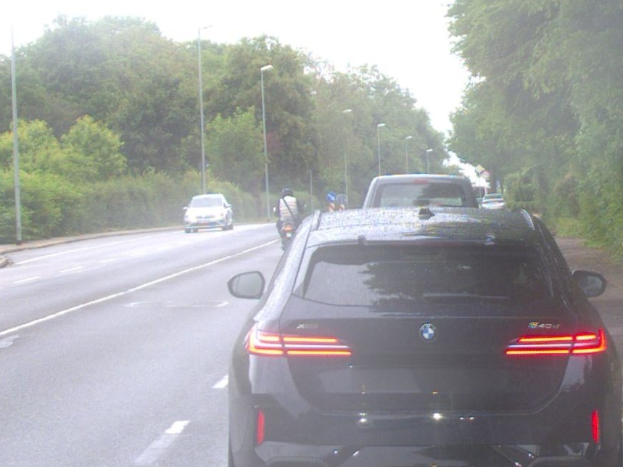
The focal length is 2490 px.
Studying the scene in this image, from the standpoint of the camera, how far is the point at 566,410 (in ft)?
35.3

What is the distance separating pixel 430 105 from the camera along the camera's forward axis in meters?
10.8

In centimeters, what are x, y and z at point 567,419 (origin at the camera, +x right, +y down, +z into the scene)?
(111, 80, 1076)

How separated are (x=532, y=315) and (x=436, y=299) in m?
0.43

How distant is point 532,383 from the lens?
35.2 ft

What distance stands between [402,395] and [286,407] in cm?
51

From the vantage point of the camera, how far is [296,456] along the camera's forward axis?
10787mm

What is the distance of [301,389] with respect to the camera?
34.9 ft

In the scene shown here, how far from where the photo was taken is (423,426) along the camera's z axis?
35.1 ft

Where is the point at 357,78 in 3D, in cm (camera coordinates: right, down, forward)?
(20, -67, 1081)

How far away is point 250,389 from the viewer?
10.8m

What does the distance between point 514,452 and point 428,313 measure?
71cm

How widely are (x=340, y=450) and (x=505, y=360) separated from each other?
2.67 ft

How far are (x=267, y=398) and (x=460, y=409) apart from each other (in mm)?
832

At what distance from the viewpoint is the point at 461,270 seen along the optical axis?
10.7 meters

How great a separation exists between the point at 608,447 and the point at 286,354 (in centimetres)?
145

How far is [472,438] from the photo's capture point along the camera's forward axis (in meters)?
10.6

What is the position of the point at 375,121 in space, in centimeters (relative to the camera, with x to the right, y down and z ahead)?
(28, -48, 1075)
